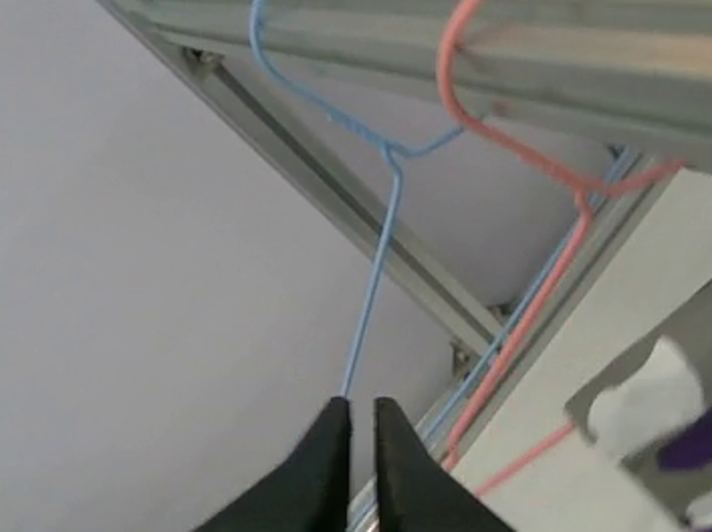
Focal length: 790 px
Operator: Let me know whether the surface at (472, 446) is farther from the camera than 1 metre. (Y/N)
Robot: N
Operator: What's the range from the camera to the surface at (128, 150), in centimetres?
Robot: about 64.7 centimetres
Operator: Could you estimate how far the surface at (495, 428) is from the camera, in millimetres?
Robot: about 794 millimetres
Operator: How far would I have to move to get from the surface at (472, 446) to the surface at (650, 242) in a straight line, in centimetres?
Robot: about 27.9 centimetres
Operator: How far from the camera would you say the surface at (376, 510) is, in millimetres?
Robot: about 89 millimetres
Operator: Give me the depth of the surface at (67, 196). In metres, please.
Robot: about 0.638 metres
